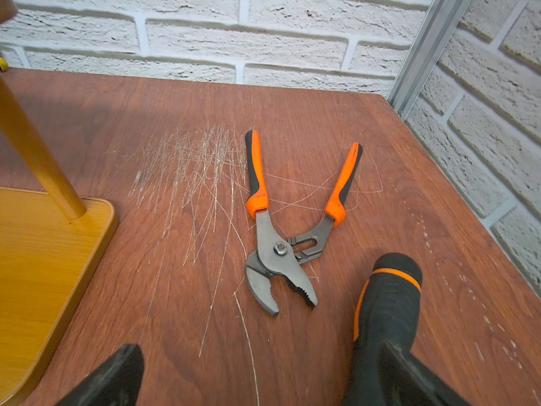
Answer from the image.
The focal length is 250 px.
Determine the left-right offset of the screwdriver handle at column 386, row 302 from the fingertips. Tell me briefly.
3.1 inches right, approximately.
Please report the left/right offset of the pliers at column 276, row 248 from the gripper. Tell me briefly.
About 0.4 inches right, I think.
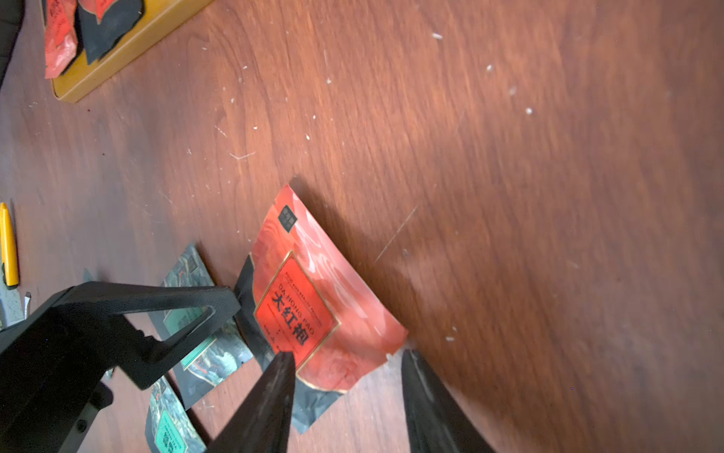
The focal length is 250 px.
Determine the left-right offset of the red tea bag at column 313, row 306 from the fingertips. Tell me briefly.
0.6 inches left, approximately.
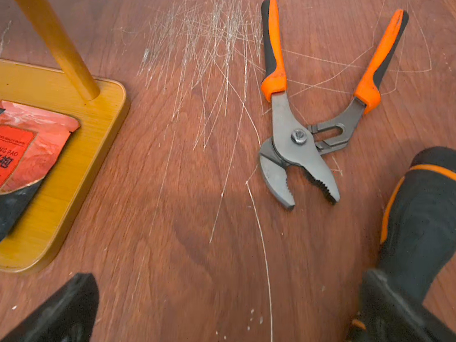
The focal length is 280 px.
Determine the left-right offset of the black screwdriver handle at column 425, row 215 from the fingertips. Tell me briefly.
4.1 inches right, approximately.
